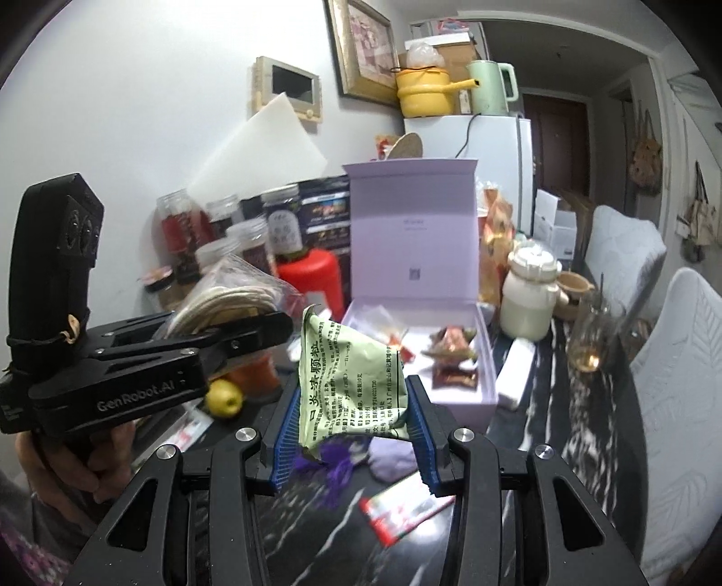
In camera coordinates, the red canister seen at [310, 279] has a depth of 408 millimeters.
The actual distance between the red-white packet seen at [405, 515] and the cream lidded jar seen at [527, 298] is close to 342 millimeters.
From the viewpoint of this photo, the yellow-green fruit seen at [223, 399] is 334 millimeters away.
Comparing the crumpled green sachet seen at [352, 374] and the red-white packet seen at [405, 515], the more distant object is the red-white packet.
